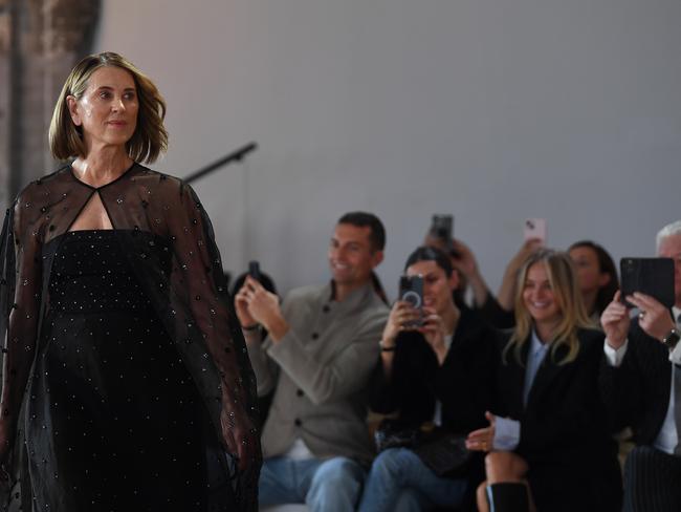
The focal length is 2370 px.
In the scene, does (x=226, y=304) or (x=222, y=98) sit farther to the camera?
(x=222, y=98)

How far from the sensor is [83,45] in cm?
1622

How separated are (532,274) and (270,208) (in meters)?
5.64

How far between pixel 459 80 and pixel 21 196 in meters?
7.28

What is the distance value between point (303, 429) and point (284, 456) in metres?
0.14

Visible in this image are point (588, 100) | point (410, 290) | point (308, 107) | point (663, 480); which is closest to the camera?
point (663, 480)

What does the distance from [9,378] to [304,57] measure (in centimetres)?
856

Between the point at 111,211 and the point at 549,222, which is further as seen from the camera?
the point at 549,222

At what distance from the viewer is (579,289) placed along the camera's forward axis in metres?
8.95

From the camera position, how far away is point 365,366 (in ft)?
30.5

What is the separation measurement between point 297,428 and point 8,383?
3796 mm

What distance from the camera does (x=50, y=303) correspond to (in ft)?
18.5

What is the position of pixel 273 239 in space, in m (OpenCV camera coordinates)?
(-0.40, -0.10, 14.42)

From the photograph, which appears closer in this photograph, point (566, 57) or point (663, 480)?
point (663, 480)

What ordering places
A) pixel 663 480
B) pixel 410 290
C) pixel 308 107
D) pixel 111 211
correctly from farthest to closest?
pixel 308 107 > pixel 410 290 > pixel 663 480 > pixel 111 211

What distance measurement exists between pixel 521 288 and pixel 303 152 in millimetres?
5210

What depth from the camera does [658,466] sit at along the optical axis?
7488 millimetres

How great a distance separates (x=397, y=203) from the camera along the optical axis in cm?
1319

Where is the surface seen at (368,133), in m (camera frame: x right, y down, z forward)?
(0.16, -0.69, 13.47)

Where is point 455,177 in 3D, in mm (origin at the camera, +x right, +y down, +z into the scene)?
(617, -420, 12766)

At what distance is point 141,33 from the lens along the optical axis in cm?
1549

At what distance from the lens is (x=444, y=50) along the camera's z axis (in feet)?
42.2

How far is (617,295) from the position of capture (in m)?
7.90
